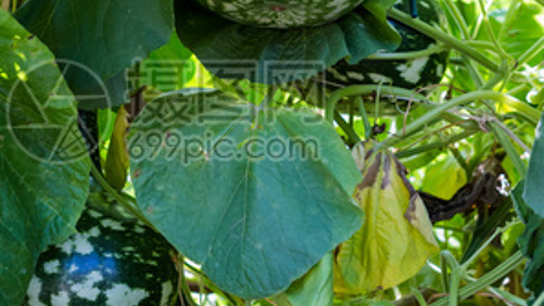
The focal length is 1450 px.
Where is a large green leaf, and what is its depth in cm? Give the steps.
Position in the image: (244, 187)
Edge pixels: (132, 131), (347, 237)
Span in pixels = sqrt((347 - 132)**2 + (237 - 131)**2) = 240 px
Real span ~ 17.2 cm
Depth = focal length * real span / span in pixels = 1450 * 17.2 / 240 = 103.9 cm
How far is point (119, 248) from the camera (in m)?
1.197
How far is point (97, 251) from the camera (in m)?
1.188
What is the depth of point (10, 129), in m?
1.069
